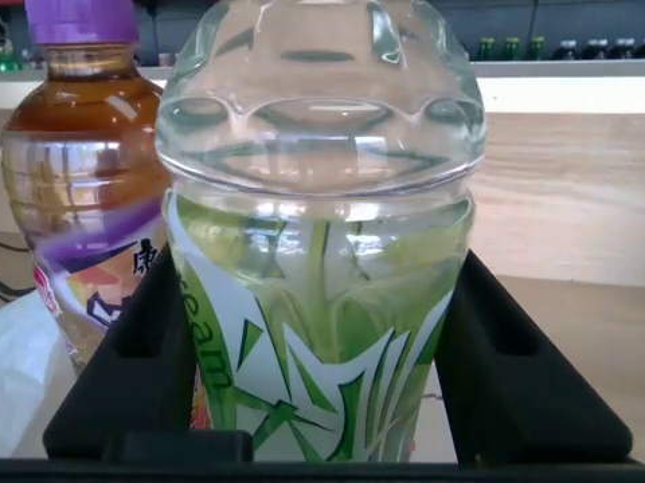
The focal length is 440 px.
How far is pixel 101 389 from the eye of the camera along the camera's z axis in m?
0.07

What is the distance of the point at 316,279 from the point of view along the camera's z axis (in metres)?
0.07

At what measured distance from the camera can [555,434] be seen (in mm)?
68

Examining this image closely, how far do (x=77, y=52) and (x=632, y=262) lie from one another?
41.1 cm

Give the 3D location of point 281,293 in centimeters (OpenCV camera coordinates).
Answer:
(-0.7, 0.9, 7.5)

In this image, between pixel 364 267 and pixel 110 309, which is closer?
pixel 364 267

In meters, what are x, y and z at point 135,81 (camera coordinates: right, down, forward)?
(-0.056, -0.048, 0.127)

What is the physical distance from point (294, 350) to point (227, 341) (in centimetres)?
1.3

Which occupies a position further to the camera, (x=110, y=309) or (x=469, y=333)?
(x=110, y=309)

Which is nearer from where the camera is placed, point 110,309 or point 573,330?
point 110,309

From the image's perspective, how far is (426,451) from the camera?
0.768 feet

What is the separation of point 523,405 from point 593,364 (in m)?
0.27

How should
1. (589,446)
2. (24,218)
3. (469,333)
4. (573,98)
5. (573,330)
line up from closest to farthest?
1. (589,446)
2. (469,333)
3. (24,218)
4. (573,98)
5. (573,330)

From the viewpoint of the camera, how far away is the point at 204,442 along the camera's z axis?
6.1cm

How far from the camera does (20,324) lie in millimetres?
191

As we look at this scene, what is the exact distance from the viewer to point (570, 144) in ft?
1.13

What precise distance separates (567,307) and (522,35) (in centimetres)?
161.7

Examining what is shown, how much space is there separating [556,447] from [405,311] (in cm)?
2.9

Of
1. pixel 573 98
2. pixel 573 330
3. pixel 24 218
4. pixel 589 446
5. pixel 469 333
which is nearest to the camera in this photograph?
pixel 589 446

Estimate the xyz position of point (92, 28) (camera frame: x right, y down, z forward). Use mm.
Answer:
(-62, -58, 114)

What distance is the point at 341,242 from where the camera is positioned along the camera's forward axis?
0.240 feet

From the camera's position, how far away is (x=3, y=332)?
0.611 ft
